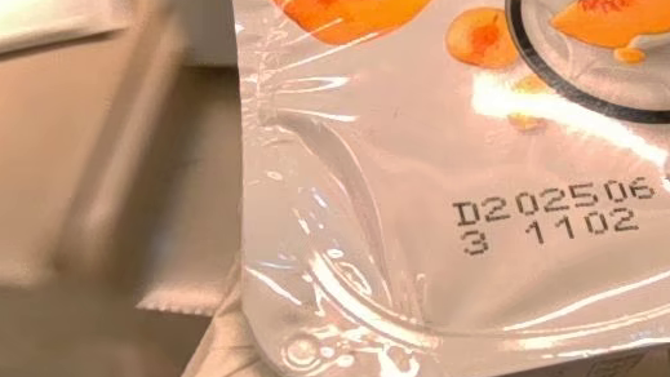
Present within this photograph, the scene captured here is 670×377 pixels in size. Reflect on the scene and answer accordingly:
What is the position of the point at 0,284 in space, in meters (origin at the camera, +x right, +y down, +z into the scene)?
(-0.147, 0.043, 0.398)

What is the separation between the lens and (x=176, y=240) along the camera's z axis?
0.39m

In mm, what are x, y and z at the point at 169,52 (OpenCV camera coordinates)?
(-77, -64, 410)

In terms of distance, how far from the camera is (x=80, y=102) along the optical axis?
43.7 centimetres

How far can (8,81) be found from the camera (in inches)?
17.83

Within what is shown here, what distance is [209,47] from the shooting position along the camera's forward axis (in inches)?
15.78

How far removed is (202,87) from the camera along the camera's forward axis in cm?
42.8

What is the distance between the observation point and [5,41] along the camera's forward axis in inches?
18.07

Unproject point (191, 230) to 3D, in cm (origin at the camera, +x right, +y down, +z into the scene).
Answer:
(-6.3, 1.9, 39.1)

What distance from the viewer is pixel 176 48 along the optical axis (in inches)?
16.21

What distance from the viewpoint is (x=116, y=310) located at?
39.5cm

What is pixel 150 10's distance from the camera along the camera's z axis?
0.43 meters
